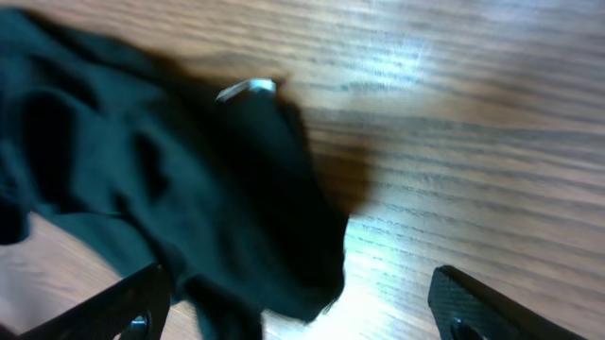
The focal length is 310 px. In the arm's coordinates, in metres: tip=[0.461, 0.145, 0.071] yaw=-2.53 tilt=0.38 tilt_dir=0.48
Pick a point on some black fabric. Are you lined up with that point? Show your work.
Black fabric: at (238, 237)
Spot straight below the gripper: (352, 187)
Gap right in the image ≈ -0.033 m
Gap up in the image ≈ -0.004 m
Image right, in the arm's axes = (cos(yaw), sin(yaw)) = (cos(-2.53), sin(-2.53)) = (-0.819, -0.574)
Image up, in the arm's axes = (-sin(yaw), cos(yaw)) = (0.574, -0.819)
Move = gap right × image right + gap up × image up = -0.033 × (-0.819, -0.574) + (-0.004) × (0.574, -0.819) = (0.025, 0.022) m
Target = tip + move = (0.461, 0.145) + (0.025, 0.022) = (0.486, 0.167) m
Length of the move = √(0.025² + 0.022²) = 0.033 m
Lined up (within 0.02 m)? 0.033 ≥ 0.02, so no
